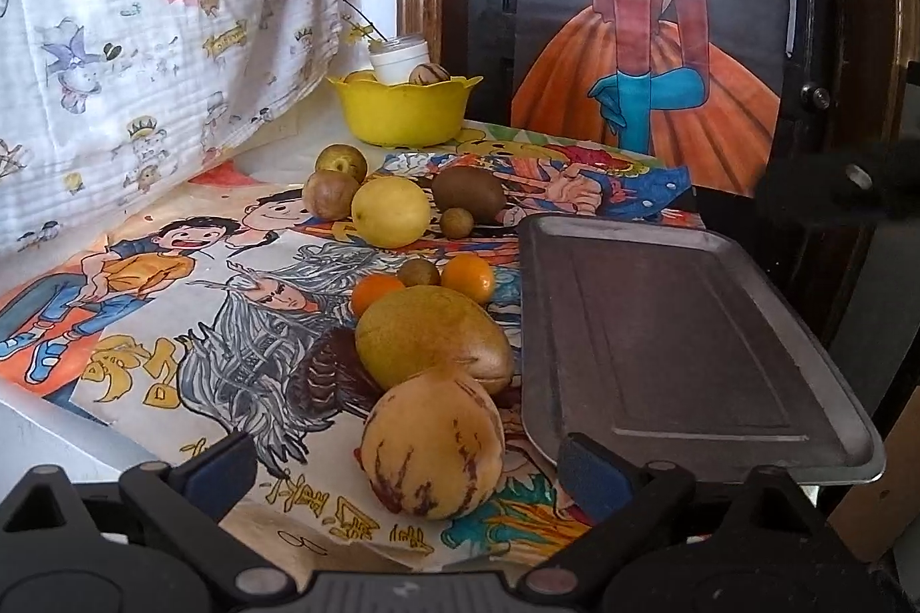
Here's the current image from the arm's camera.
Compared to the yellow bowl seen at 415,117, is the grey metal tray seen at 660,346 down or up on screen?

down

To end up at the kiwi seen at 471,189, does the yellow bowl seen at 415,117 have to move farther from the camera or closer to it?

closer

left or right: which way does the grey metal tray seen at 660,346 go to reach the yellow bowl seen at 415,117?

left

